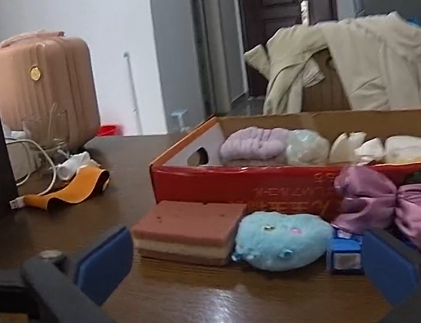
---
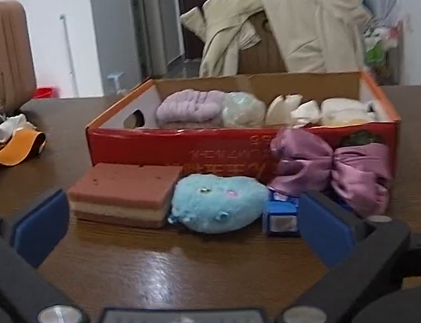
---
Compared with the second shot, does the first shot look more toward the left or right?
left
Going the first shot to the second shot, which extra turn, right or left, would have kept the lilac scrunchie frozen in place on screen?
left
